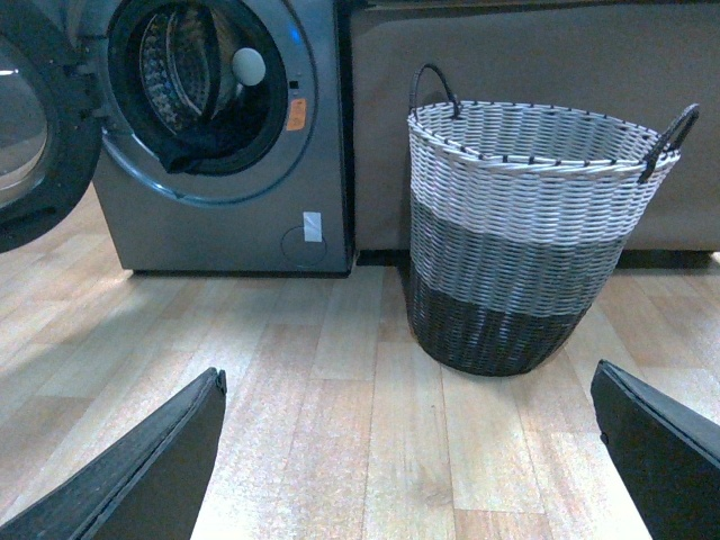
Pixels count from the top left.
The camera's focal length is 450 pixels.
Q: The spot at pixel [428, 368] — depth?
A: about 88.8cm
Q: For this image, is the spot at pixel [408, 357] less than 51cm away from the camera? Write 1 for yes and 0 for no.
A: 0
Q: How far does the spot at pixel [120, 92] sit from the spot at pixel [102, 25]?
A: about 11.7cm
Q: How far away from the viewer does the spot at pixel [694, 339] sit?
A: about 92.7cm
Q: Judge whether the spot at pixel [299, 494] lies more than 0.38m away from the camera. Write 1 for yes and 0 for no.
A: 1
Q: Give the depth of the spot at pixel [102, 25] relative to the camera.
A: about 82.0cm
